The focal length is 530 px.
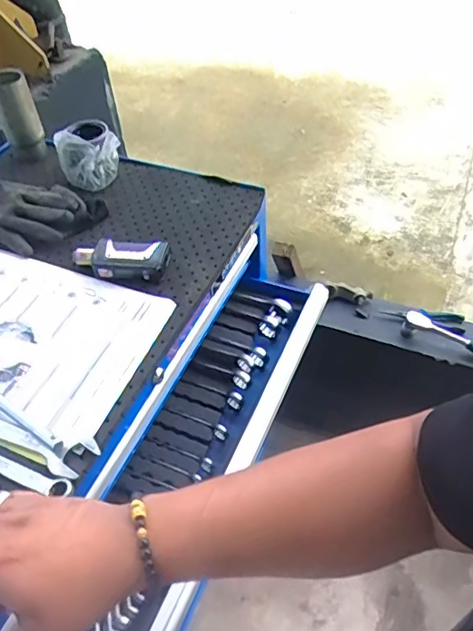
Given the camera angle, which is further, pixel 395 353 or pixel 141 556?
pixel 395 353

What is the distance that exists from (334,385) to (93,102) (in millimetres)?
894

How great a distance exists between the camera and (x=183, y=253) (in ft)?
2.330

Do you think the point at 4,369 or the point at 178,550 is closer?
the point at 178,550

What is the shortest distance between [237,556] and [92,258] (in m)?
0.443

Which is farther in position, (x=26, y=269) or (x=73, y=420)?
(x=26, y=269)

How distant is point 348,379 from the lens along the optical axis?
4.438ft

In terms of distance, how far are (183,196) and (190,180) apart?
0.049m

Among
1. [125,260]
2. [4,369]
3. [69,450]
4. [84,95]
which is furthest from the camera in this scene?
[84,95]

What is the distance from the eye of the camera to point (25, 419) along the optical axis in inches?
21.04

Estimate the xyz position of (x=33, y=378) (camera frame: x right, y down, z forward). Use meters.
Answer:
(-0.221, 0.068, 0.575)

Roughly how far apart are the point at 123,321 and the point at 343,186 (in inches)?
79.19

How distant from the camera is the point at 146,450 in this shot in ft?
2.263

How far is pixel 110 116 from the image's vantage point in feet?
4.025

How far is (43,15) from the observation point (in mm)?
1158

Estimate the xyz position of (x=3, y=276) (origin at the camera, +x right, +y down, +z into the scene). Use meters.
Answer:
(-0.308, -0.052, 0.699)

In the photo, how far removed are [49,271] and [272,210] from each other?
1656 millimetres

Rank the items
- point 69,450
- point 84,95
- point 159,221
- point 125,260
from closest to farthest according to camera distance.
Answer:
1. point 69,450
2. point 125,260
3. point 159,221
4. point 84,95

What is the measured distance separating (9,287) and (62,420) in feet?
0.770

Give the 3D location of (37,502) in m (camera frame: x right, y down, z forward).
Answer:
(-0.142, 0.133, 0.377)

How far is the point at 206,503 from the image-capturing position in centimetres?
36.5

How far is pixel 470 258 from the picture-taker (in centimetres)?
199.2

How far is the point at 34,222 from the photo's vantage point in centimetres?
72.7
